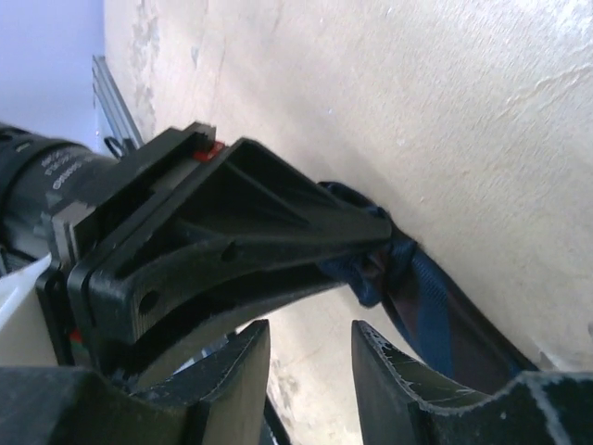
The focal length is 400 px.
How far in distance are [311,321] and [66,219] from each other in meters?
0.18

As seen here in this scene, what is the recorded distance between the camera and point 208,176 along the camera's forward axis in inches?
6.13

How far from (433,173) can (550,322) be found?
0.07 meters

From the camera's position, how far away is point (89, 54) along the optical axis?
670 mm

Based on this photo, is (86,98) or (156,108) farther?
(86,98)

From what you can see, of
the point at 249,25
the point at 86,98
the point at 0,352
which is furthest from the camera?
the point at 86,98

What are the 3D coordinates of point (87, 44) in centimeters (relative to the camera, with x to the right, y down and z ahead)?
(-33.5, -28.5, 65.8)

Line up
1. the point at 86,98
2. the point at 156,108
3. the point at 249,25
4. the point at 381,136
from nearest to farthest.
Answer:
1. the point at 381,136
2. the point at 249,25
3. the point at 156,108
4. the point at 86,98

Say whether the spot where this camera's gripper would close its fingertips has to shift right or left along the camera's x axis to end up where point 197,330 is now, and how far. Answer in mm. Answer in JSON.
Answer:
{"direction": "left", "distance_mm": 41}

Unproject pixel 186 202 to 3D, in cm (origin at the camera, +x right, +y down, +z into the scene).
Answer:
(-3.8, -0.7, 14.3)

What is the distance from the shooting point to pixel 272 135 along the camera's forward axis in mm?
268

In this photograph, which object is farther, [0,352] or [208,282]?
[208,282]

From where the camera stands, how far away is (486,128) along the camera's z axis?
0.14 meters

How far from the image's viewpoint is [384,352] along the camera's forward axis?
0.10 m

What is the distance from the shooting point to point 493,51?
13.7 cm

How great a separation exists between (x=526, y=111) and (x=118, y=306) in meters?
0.14

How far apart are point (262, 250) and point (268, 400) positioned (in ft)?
0.79

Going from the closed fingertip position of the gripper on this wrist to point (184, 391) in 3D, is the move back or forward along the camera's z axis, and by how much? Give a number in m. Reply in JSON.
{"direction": "back", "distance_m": 0.070}

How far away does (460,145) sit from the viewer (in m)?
0.15

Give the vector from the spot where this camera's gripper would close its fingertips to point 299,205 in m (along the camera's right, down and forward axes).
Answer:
(-0.002, -0.045, 0.033)

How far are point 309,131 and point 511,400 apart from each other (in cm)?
21.0

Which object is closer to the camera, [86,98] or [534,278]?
[534,278]

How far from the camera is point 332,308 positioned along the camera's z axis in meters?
0.24

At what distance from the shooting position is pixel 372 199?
7.83 inches

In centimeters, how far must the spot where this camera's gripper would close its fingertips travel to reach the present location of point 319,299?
10.8

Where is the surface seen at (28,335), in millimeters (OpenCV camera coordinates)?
(-74, 31, 112)

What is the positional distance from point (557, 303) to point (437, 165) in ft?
0.22
